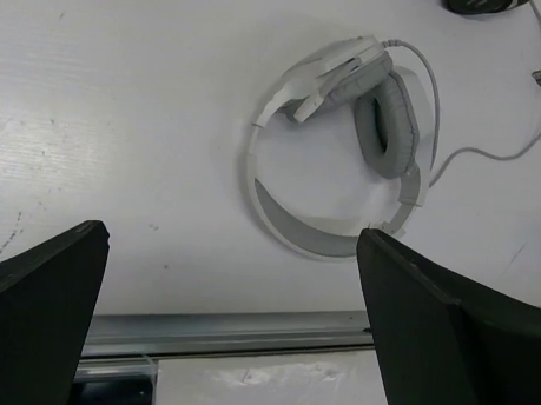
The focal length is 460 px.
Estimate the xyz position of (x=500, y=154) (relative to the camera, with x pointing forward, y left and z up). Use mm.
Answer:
(615, -300, 63)

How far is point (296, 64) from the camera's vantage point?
47.9cm

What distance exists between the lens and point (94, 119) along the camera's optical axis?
0.42 metres

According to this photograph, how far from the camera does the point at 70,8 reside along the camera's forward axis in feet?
1.33

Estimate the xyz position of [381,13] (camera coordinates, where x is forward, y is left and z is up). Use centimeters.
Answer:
(53.9, -13.0, 22.2)

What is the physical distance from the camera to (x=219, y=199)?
46.8 centimetres

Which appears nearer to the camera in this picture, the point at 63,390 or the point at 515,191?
the point at 63,390

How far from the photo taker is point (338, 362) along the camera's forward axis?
0.52 m

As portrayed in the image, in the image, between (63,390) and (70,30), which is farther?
(70,30)

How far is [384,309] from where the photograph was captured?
0.397ft

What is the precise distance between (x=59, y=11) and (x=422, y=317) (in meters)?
0.43

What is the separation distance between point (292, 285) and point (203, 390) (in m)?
0.14

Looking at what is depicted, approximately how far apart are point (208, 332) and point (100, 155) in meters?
0.20

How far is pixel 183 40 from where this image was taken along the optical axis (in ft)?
1.47

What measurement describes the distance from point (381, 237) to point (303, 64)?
0.35 meters

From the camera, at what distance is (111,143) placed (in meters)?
0.42

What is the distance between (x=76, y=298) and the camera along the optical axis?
0.405 feet

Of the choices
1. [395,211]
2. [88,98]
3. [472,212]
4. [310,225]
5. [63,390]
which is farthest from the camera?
[472,212]

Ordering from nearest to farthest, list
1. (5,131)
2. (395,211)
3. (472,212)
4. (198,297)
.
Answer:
(5,131) → (198,297) → (395,211) → (472,212)

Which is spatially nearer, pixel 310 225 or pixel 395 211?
pixel 310 225

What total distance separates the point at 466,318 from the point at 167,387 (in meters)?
0.42

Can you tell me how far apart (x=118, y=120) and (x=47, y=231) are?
0.12 m

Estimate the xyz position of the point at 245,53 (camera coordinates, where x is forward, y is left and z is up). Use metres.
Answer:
(0.475, 0.026, 0.155)
